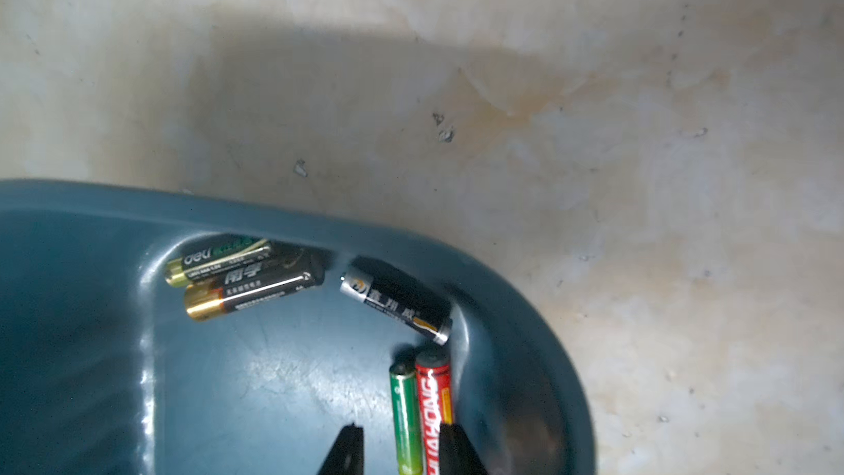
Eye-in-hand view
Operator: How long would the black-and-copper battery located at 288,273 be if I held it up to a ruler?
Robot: 4.9 cm
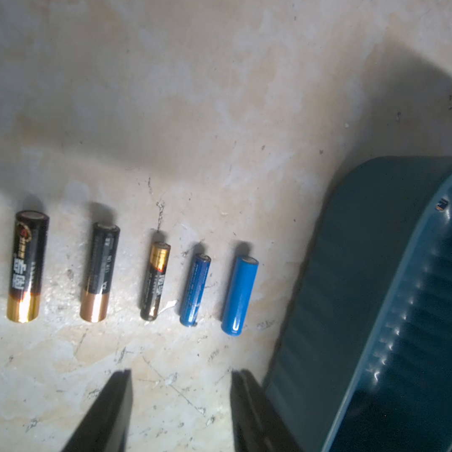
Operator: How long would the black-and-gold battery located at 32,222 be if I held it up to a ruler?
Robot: 5.1 cm
